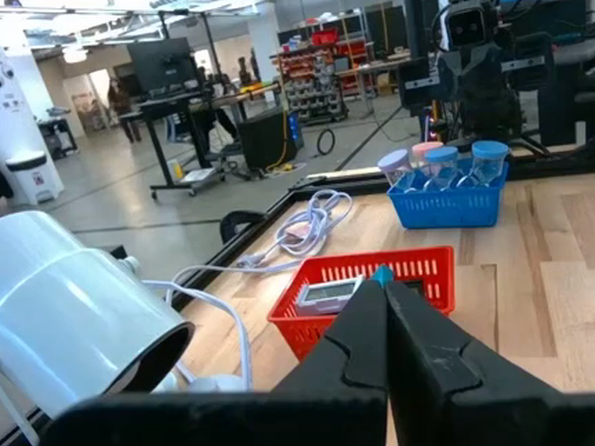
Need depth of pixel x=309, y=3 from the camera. 16.7 feet.
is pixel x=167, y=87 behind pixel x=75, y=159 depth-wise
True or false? False.
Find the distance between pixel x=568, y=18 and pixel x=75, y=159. 19.1 feet.
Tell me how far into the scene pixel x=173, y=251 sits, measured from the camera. 10.4 feet.
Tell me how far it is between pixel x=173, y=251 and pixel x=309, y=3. 11.3 feet.
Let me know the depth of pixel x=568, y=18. 3.6 feet.
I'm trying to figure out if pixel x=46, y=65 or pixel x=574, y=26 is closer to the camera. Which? Pixel x=574, y=26.
